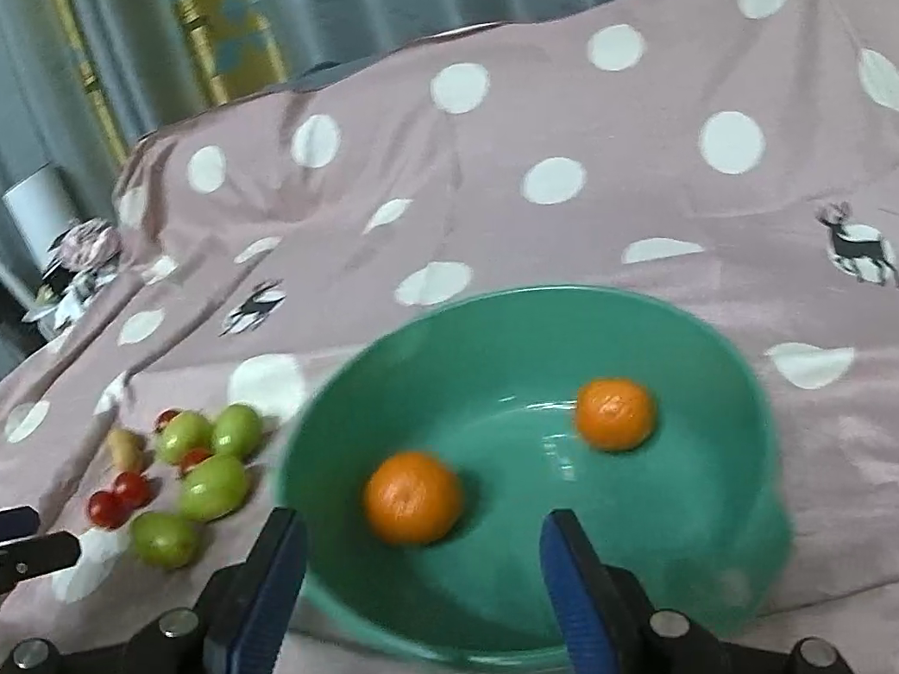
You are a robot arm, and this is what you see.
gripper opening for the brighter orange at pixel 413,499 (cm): 4.5
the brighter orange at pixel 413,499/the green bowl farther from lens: green bowl
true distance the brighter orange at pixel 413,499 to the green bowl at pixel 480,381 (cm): 9.1
